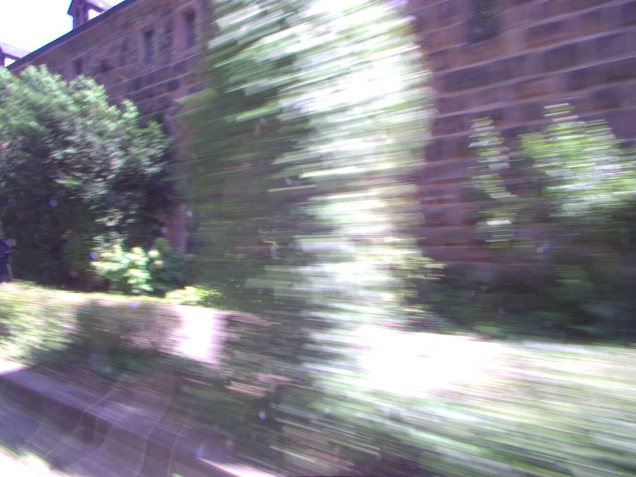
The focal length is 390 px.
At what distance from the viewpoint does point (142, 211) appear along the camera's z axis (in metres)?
11.2

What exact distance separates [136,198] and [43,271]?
553 cm

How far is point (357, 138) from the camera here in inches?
74.1

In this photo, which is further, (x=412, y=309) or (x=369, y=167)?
(x=412, y=309)

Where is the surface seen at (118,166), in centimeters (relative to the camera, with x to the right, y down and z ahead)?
(-519, -180, 1037)

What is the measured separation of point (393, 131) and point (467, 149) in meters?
5.88

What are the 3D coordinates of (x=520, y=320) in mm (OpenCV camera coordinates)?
(3237, 1266, 6103)

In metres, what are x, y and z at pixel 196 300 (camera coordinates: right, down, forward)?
(-2.55, 1.25, 8.26)

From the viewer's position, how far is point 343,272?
6.26 ft

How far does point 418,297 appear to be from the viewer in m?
6.35

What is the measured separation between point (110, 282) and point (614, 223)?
11.8 metres

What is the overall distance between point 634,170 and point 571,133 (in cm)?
105

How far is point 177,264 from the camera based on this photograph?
470 inches

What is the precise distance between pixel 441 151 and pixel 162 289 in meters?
7.66

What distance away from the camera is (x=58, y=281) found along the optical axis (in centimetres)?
1371

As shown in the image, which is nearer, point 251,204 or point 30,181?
point 251,204

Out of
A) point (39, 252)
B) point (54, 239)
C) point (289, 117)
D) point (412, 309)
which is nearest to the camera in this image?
point (289, 117)

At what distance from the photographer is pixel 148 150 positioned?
10239mm

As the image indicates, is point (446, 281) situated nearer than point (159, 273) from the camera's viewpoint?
Yes

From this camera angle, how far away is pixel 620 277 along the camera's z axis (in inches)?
216

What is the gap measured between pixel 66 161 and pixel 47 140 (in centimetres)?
124

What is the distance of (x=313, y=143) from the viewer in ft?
6.24

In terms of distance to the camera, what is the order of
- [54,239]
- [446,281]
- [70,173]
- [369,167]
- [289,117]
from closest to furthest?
[289,117] < [369,167] < [446,281] < [70,173] < [54,239]
